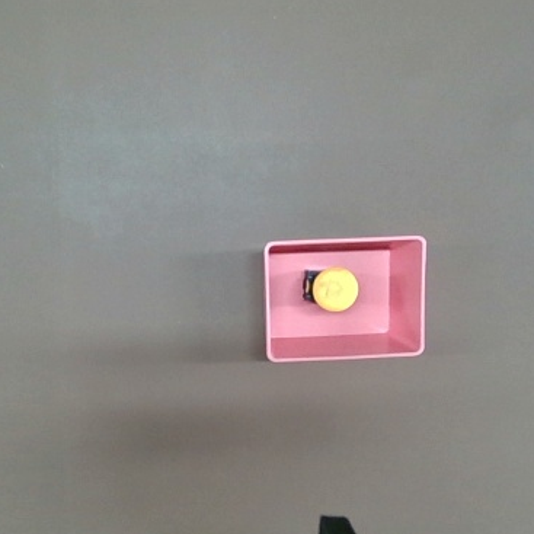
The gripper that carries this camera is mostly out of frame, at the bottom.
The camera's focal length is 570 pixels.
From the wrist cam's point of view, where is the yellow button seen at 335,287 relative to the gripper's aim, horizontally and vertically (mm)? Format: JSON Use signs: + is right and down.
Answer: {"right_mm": 136, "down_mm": -54}
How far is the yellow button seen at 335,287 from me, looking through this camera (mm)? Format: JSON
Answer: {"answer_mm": 491}
